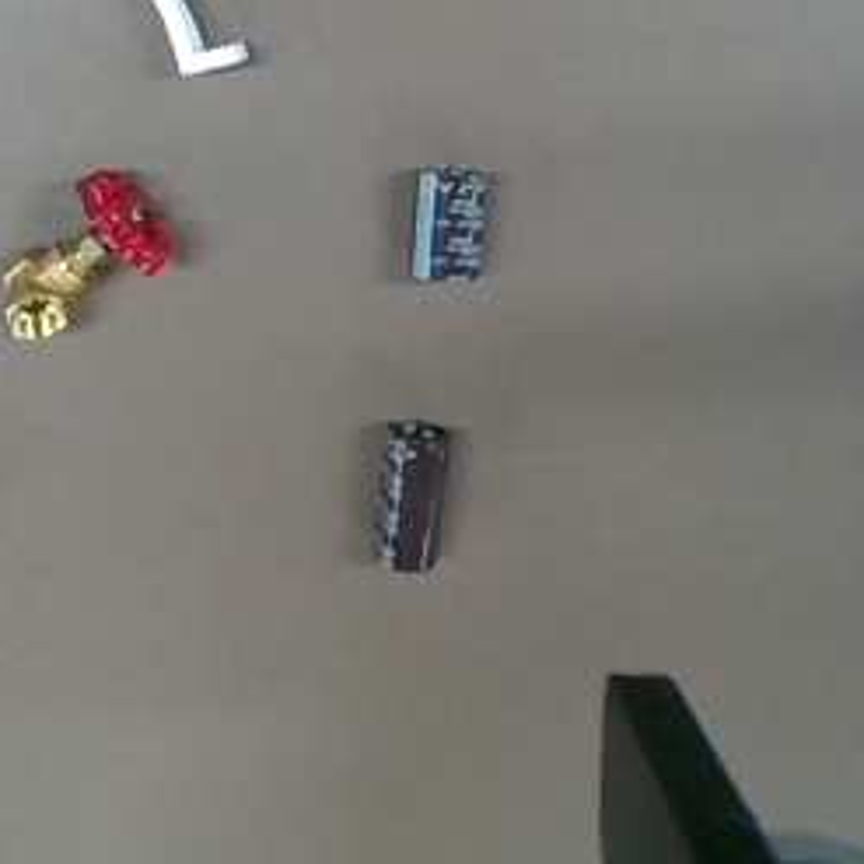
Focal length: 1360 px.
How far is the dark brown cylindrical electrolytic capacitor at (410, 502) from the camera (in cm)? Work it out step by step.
Actual span ≈ 6.7 cm
Edges: (402, 572), (421, 422)
Apparent span = √((421 − 402)² + (572 − 422)²) = 151 px
Depth = focal length × actual span / apparent span = 1360 × 6.7 / 151 = 60.3 cm
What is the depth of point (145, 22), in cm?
59.3
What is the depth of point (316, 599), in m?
0.629
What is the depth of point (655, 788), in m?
0.126
